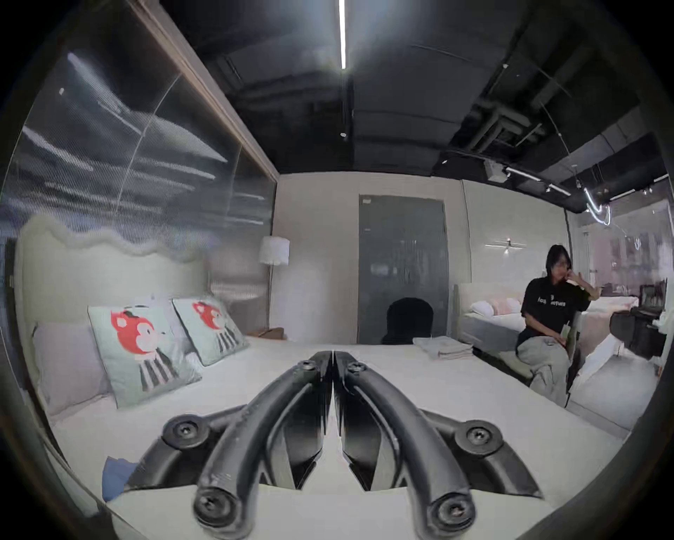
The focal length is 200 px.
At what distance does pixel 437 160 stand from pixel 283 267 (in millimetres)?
2940

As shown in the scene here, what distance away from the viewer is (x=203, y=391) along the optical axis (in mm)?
567

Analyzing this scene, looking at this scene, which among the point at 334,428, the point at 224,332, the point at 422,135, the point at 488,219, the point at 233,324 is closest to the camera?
the point at 334,428

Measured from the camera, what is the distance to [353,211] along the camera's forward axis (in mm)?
3060

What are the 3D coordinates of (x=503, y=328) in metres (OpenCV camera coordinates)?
(1.797, 0.638, 1.614)

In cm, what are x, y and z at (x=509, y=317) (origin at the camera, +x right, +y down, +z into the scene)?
(224.6, 62.7, 192.8)

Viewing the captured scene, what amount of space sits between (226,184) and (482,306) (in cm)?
359.3

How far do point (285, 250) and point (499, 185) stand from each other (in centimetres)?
425.4

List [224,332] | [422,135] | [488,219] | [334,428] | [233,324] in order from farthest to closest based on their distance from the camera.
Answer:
1. [488,219]
2. [422,135]
3. [233,324]
4. [224,332]
5. [334,428]

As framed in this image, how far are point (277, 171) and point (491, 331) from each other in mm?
3942

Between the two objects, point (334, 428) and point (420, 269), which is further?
point (420, 269)

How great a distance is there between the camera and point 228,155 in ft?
5.688

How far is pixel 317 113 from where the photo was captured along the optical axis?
8.691 ft

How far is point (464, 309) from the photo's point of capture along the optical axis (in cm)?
260.0

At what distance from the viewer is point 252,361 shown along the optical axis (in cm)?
94.4

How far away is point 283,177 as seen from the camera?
320.9 cm

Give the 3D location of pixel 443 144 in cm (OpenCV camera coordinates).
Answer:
(144.7, -171.3, 213.7)

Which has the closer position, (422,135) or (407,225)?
(422,135)

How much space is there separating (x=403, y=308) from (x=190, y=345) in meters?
1.937

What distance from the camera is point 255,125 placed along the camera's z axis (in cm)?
282.4

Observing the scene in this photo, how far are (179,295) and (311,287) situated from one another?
200.4cm

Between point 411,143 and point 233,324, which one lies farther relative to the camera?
point 411,143

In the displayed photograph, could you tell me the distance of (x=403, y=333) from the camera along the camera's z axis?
6.230ft
